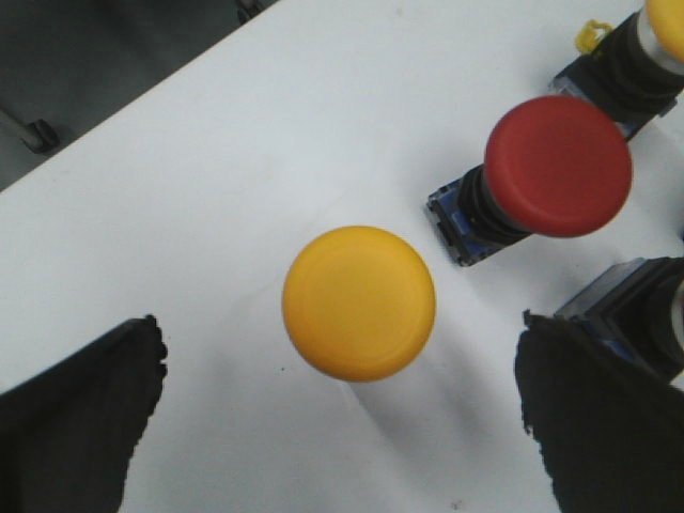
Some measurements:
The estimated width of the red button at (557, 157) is 0.04 meters.
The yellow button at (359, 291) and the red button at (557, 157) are 0.06 meters apart.
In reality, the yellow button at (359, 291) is 0.04 meters wide.
